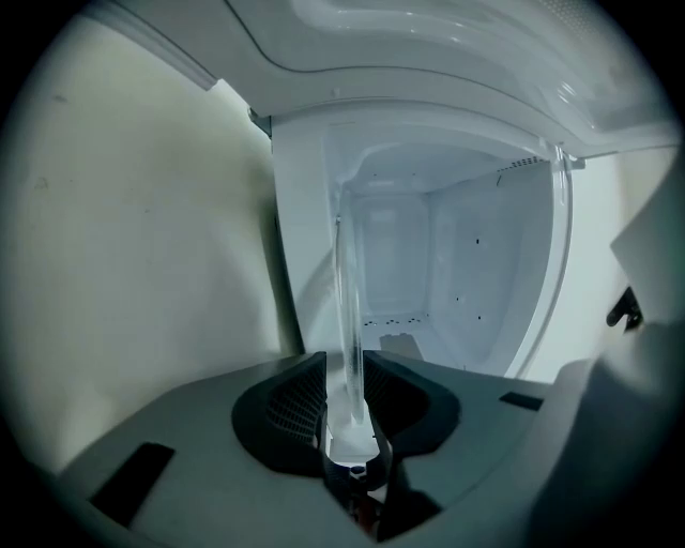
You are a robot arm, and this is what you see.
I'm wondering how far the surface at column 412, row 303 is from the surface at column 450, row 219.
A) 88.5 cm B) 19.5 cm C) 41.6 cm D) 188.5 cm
B)
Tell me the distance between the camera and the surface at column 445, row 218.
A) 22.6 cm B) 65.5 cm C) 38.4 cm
A)
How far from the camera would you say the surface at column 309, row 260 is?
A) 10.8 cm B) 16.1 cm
A)
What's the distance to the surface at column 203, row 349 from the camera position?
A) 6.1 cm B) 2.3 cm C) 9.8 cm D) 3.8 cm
A)
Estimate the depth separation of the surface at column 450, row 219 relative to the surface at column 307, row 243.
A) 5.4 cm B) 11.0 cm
B)
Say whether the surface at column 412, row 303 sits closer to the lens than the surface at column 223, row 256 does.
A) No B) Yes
A)
